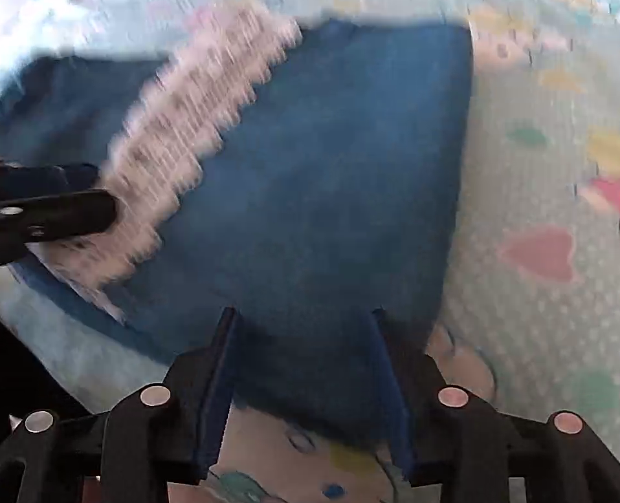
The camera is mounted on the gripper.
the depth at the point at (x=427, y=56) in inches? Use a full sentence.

The point at (x=427, y=56) lies at roughly 7.9 inches from the camera.

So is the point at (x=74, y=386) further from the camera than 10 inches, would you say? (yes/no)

No.

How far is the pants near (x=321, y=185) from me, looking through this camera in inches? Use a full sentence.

The range from the camera to the pants near (x=321, y=185) is 6.4 inches.

